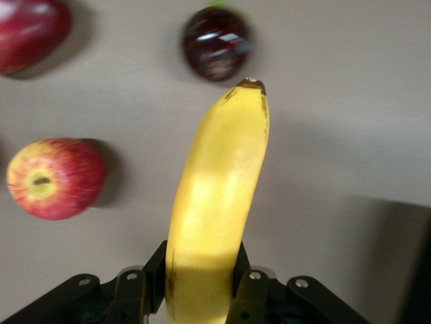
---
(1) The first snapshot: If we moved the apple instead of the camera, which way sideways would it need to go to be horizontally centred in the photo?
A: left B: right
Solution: B
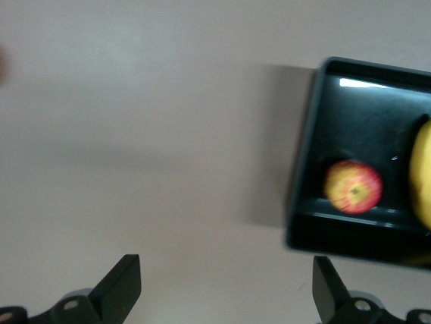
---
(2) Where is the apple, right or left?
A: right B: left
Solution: A
